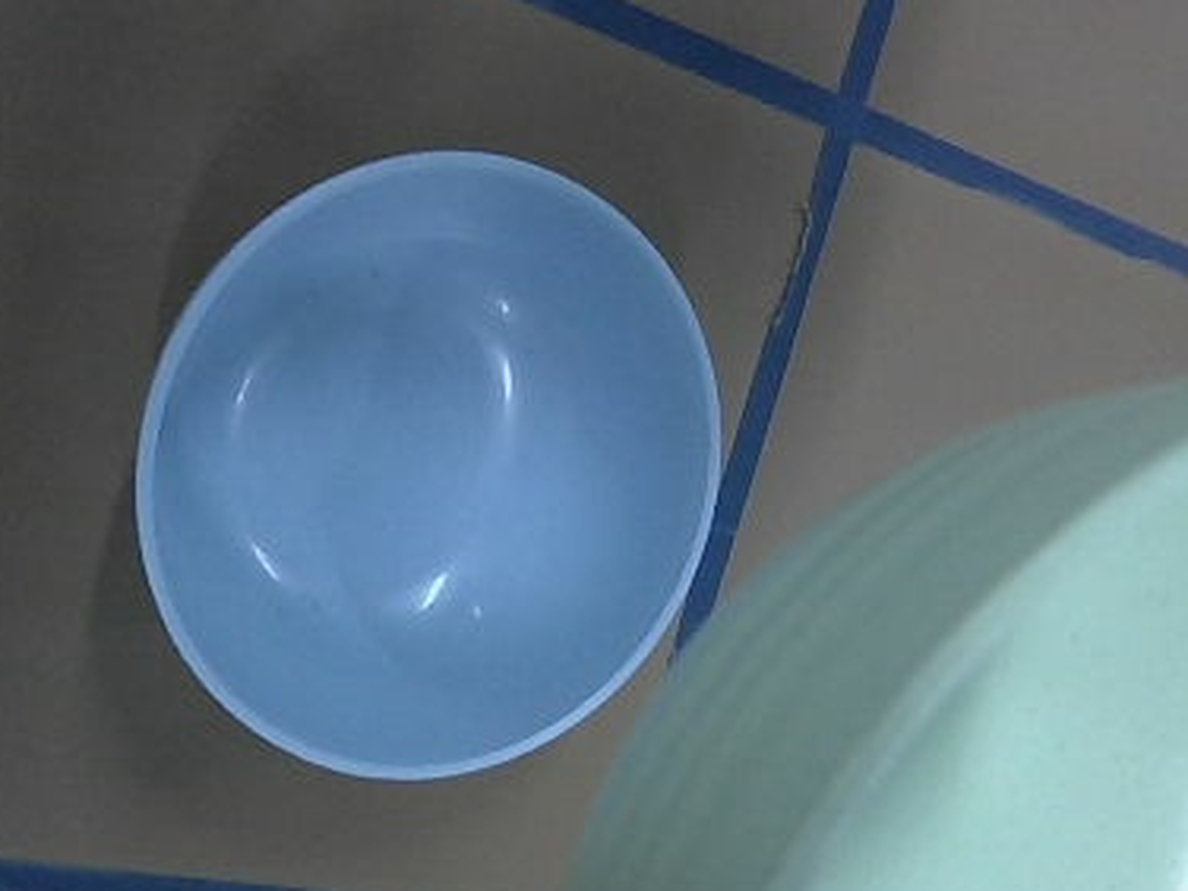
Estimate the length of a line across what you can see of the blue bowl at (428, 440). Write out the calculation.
Real size ~ 13.5 cm
Opposite edges: (428, 156), (428, 775)
Apparent size = 775 - 156 = 619 px
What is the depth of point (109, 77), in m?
0.322
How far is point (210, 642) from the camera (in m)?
0.308
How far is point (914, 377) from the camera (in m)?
0.431
